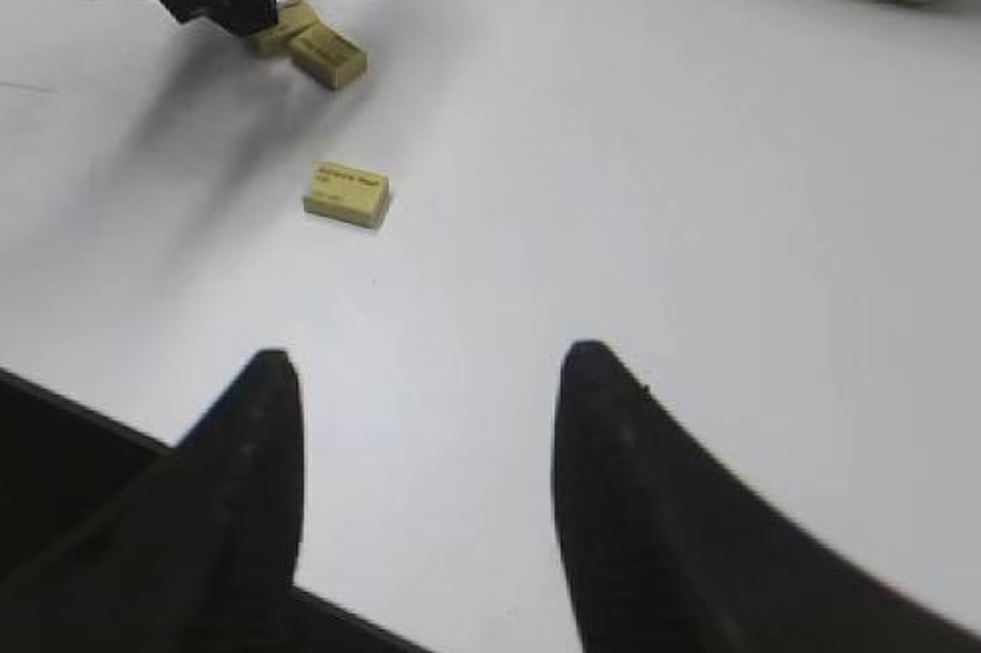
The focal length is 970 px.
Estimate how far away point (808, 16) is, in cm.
46.3
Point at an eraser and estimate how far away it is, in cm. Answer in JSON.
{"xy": [348, 194], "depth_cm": 38.4}
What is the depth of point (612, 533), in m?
0.094
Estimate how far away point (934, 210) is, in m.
0.397
